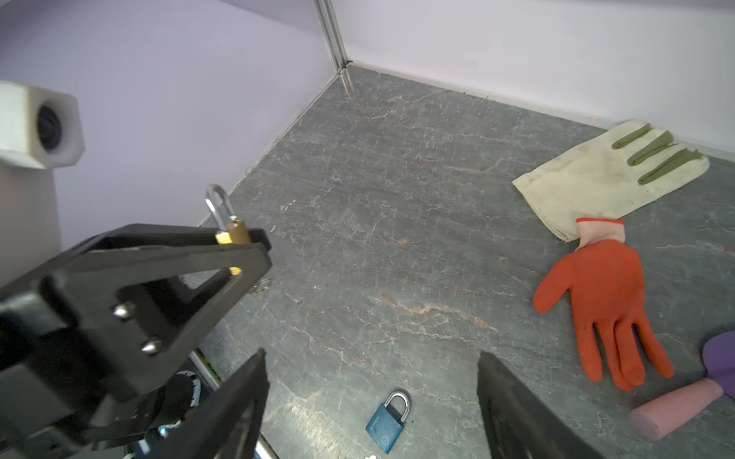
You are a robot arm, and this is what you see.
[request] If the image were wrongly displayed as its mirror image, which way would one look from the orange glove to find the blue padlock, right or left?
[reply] right
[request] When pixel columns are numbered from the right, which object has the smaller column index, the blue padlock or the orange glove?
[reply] the orange glove
